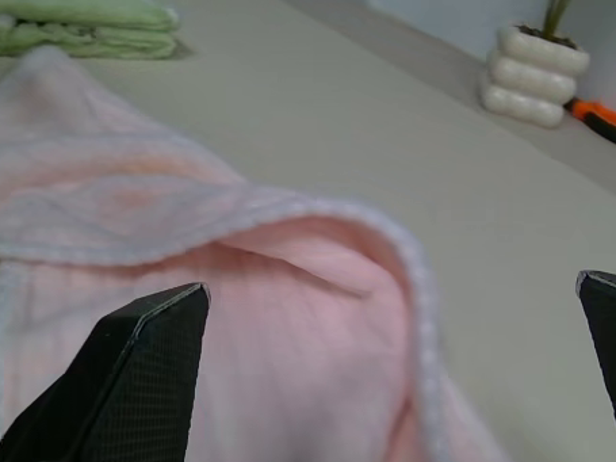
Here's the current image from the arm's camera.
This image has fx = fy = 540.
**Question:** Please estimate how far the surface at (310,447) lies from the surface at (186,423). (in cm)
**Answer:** 8.8 cm

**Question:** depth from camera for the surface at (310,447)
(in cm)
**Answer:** 16.6 cm

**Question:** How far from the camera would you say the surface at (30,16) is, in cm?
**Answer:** 40.6 cm

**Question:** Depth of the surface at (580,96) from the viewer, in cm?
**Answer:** 65.5 cm

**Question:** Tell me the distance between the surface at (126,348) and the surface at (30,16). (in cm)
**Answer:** 41.6 cm

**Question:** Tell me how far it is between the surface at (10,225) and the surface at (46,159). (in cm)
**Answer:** 4.2 cm

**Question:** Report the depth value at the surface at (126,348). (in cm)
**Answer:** 7.0 cm

